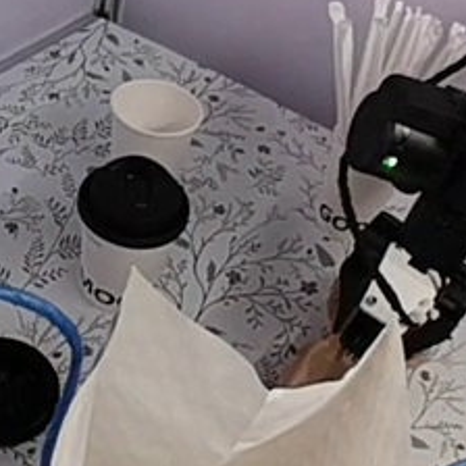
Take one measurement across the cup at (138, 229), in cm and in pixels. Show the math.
True span ≈ 7.8 cm
Edges: (81, 233), (183, 227)
Apparent span = √((183 - 81)² + (233 - 227)²) = 102 px
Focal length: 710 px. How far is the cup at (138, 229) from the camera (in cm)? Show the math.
Distance = focal length · true span / apparent span = 710 · 7.8 / 102 = 54.3 cm
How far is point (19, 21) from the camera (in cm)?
89.8
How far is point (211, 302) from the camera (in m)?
0.635
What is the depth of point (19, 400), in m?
0.518
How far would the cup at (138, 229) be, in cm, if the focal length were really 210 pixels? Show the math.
Distance = focal length · true span / apparent span = 210 · 7.8 / 102 = 16.1 cm
